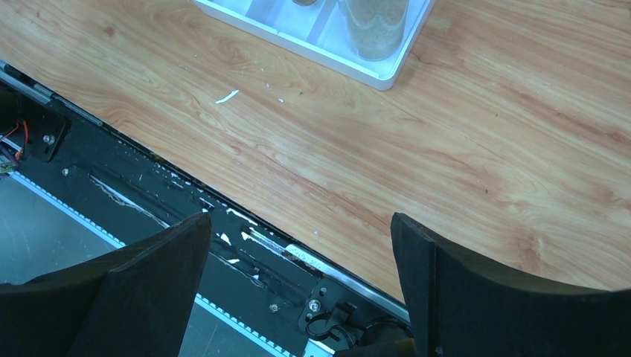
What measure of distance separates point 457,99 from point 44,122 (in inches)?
21.82

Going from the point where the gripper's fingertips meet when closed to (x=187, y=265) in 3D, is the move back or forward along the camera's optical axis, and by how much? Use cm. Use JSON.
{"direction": "back", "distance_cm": 2.8}

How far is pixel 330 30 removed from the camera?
373 mm

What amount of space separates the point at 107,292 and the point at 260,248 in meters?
0.321

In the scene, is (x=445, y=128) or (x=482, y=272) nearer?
(x=482, y=272)

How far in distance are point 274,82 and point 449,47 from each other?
8.00 inches

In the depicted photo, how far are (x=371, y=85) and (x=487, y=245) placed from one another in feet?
0.698

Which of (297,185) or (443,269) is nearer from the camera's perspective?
(443,269)

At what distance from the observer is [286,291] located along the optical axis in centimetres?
38.0

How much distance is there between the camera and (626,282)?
0.308 metres

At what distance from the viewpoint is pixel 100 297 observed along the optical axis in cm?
7.2

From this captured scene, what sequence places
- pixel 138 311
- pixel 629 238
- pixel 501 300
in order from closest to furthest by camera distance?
pixel 501 300
pixel 138 311
pixel 629 238

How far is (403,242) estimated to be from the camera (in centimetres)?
12.8

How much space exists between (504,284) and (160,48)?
47.6 cm

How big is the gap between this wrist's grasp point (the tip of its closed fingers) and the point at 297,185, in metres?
0.232

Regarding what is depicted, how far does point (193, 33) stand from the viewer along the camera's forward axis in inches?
16.35

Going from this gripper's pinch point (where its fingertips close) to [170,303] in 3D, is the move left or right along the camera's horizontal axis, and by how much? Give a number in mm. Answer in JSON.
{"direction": "left", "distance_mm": 42}

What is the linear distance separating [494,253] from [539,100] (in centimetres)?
16.7

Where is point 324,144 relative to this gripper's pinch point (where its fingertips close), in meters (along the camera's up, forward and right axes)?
(0.057, 0.226, 0.020)

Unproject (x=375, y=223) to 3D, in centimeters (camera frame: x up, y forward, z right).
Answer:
(-5.3, 36.1, 7.1)

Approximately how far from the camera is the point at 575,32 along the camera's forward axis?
1.060 feet

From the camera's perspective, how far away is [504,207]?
33.3cm

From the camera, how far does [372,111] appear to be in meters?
0.364

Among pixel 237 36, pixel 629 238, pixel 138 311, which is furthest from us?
pixel 237 36

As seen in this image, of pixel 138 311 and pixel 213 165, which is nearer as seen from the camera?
pixel 138 311

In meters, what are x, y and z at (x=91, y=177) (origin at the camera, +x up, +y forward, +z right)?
(-0.001, 0.439, -0.306)

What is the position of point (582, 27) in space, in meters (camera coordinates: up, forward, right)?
(0.153, 0.322, 0.274)
